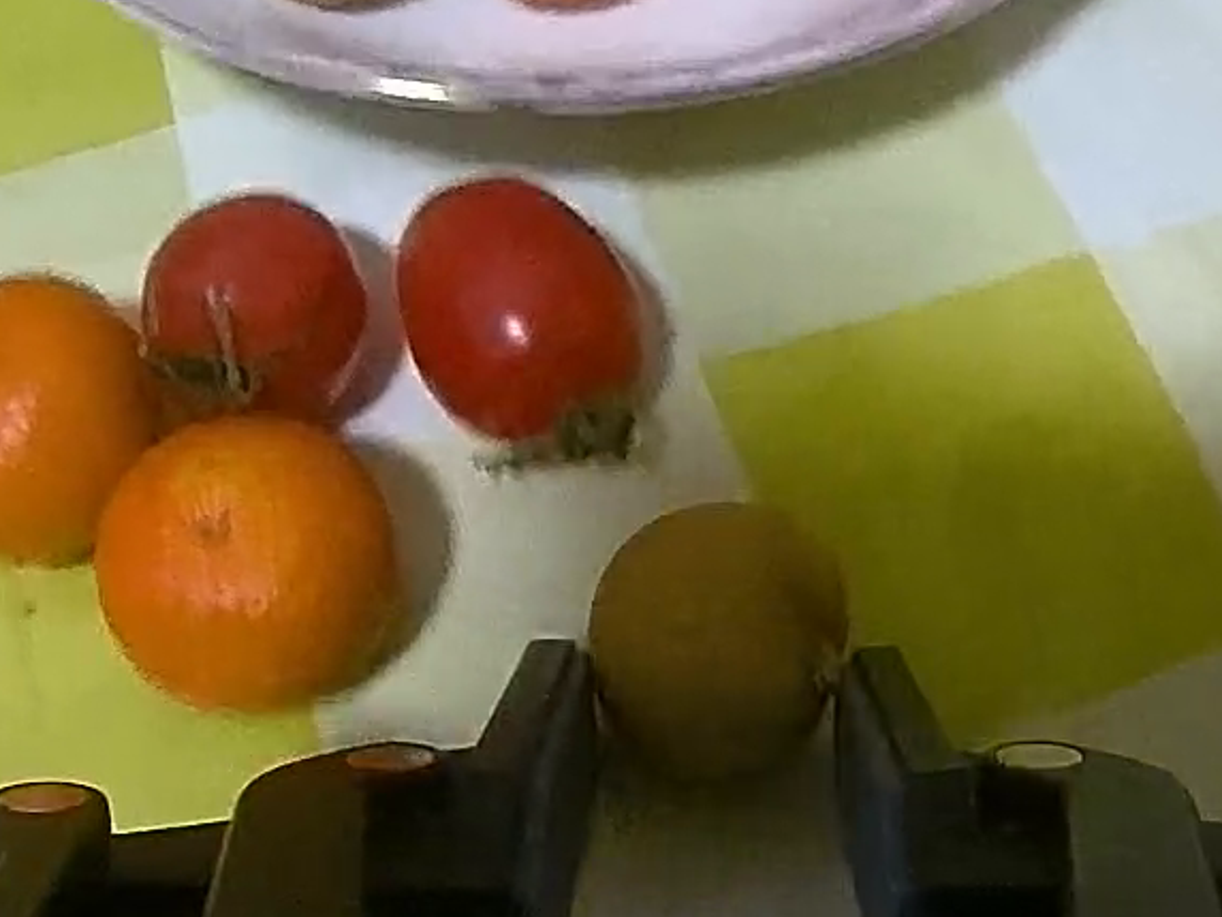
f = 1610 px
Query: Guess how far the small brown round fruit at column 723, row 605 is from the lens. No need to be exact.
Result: 15 centimeters
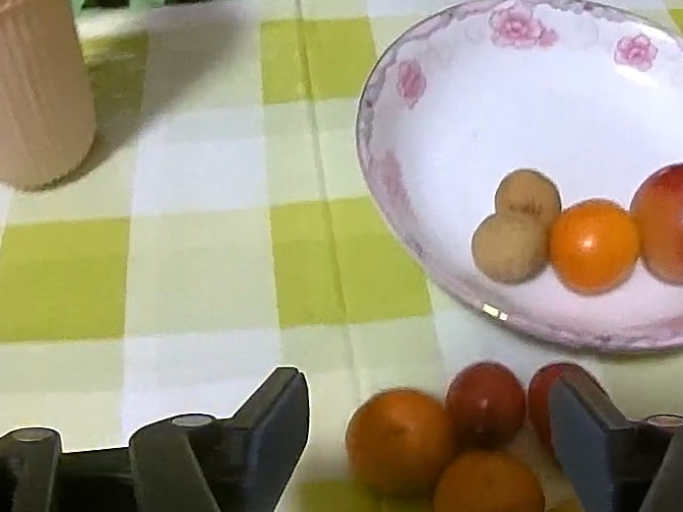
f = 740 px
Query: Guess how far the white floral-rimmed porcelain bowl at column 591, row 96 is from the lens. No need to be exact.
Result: 33 centimeters
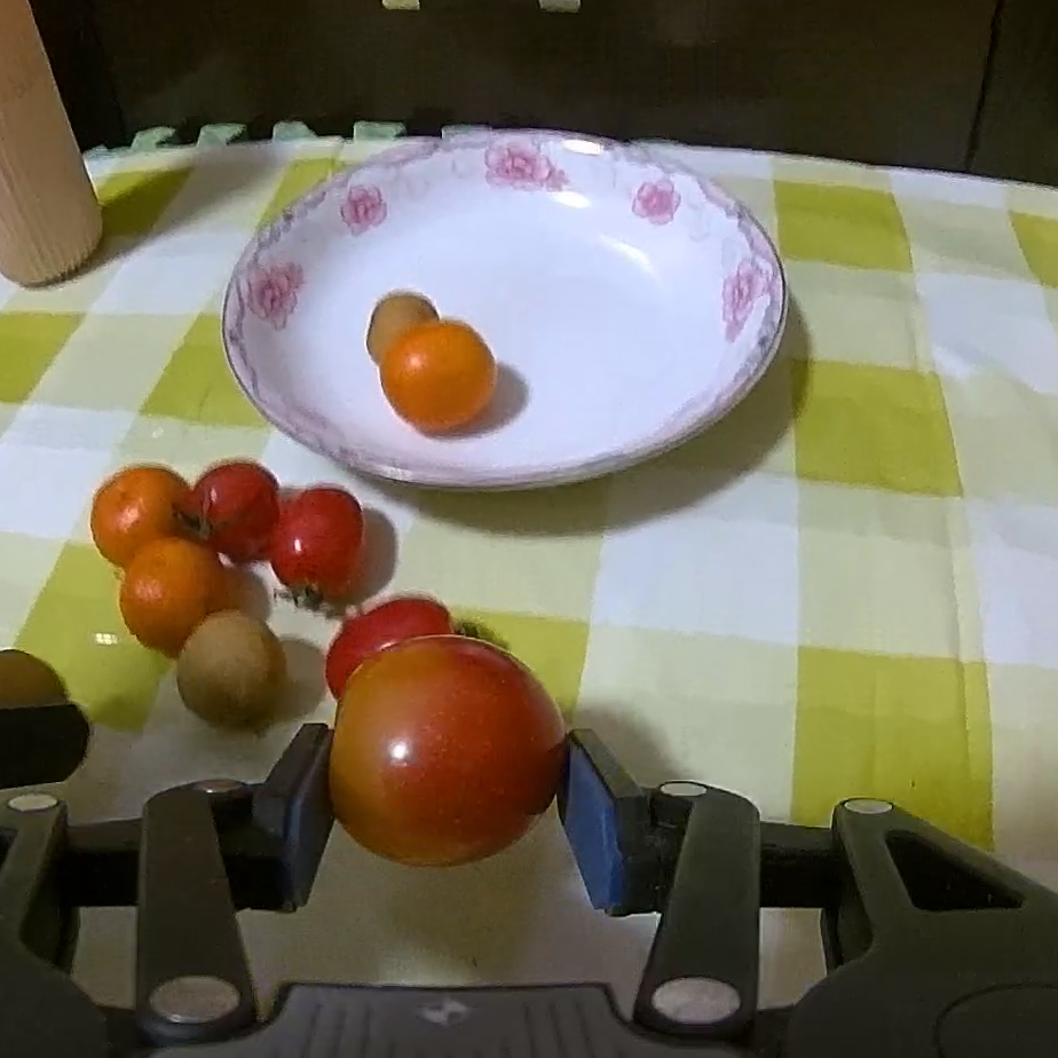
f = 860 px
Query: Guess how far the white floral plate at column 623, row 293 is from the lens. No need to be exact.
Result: 29 centimeters
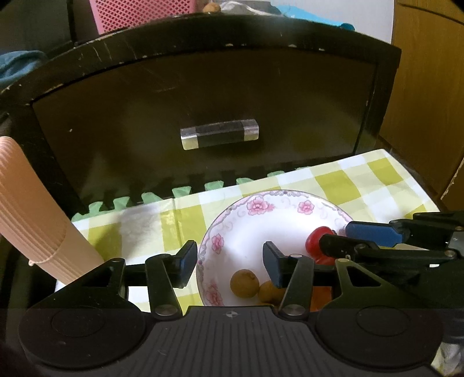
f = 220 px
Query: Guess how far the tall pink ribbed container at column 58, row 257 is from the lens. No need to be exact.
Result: 14 centimeters
